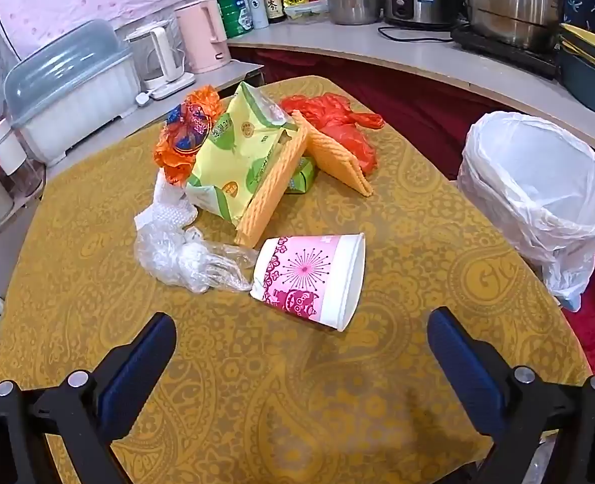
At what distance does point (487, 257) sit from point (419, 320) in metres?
0.10

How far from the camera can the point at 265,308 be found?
270 millimetres

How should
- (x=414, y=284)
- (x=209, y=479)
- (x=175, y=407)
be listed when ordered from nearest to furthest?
1. (x=209, y=479)
2. (x=175, y=407)
3. (x=414, y=284)

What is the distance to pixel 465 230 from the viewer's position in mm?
281

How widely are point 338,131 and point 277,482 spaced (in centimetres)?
34.9

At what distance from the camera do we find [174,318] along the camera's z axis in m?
0.28

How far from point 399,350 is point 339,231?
0.13 meters

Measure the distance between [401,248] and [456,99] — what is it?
0.48 meters

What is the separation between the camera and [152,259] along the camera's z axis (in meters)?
0.27

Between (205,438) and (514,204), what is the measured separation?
14.36 inches

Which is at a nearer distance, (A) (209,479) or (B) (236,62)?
(A) (209,479)

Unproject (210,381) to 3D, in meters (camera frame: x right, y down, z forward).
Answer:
(-0.072, 0.117, 0.232)

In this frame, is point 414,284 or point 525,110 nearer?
point 414,284

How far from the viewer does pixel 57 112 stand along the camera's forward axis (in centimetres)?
56.2

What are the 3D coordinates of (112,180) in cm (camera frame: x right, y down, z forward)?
(-32.6, -10.2, 46.6)

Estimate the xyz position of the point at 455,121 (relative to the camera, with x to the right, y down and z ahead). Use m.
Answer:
(0.362, -0.270, 0.598)

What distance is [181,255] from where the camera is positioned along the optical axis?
27.3cm

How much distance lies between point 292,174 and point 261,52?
2.404 feet

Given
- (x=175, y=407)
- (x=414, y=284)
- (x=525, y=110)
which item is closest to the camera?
(x=175, y=407)

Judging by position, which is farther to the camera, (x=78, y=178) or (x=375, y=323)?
(x=78, y=178)

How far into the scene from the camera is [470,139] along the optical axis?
336mm

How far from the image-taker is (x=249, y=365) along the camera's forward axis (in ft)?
0.78

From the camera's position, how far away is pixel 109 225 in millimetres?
383
